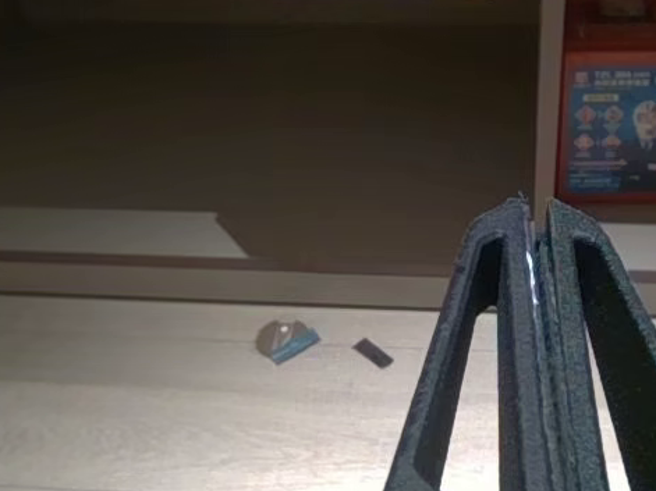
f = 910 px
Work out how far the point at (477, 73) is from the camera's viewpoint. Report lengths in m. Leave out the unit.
1.213
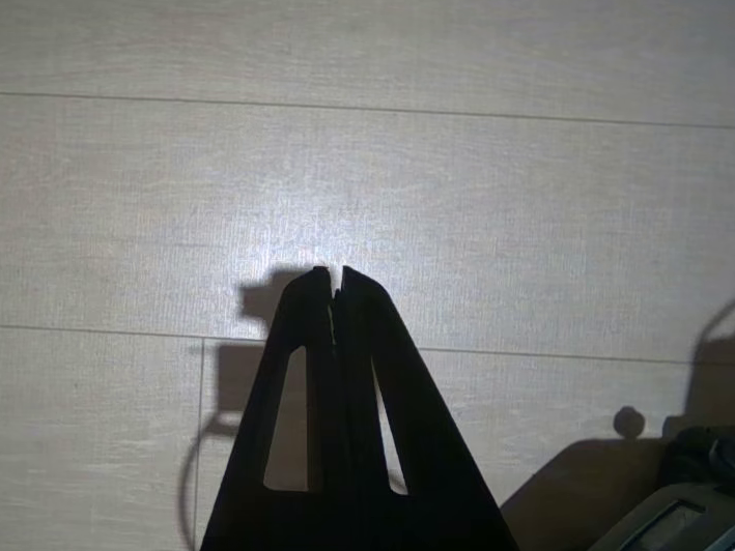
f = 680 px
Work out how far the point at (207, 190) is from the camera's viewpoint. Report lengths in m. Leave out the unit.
0.563
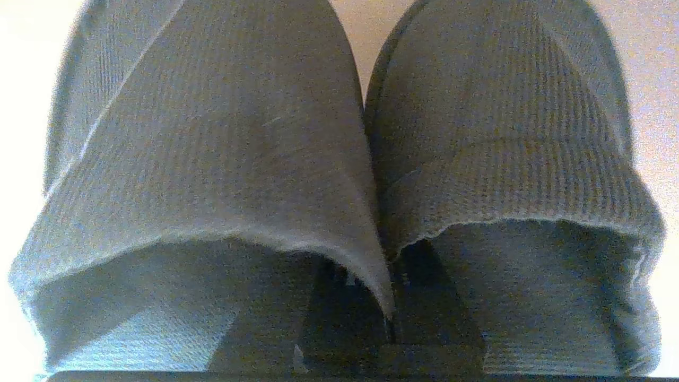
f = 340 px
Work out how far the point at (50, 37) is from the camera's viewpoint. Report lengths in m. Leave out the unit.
0.203
